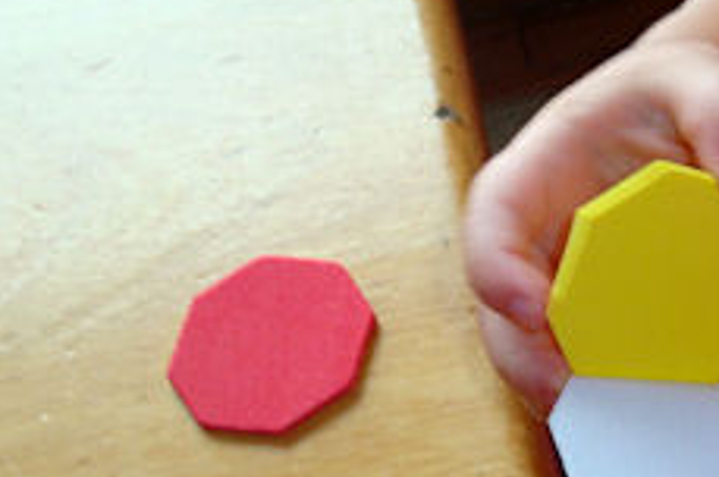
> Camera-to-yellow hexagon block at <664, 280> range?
36 cm
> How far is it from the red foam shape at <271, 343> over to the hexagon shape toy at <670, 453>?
8 cm
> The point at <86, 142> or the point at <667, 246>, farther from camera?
The point at <86, 142>
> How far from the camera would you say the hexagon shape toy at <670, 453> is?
37 cm
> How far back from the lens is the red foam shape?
39 cm
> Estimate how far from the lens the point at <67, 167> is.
41 cm
